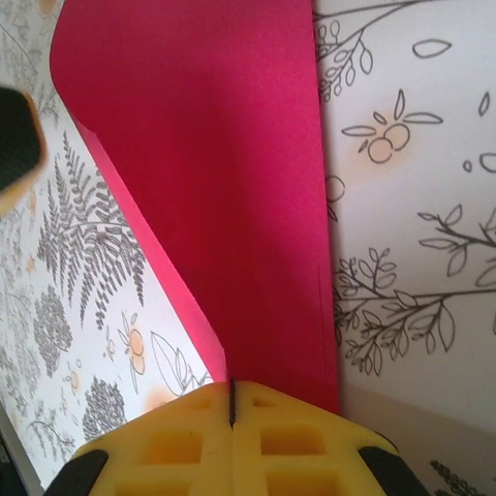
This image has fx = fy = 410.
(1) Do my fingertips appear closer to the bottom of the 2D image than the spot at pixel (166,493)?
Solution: no
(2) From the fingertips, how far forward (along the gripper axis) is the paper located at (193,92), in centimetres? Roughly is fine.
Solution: ~5 cm
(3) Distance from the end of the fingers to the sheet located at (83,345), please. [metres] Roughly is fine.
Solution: ~0.14 m
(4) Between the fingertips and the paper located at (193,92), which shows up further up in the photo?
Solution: the paper located at (193,92)
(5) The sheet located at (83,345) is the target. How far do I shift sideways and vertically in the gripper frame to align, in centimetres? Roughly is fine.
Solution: left by 7 cm, down by 6 cm
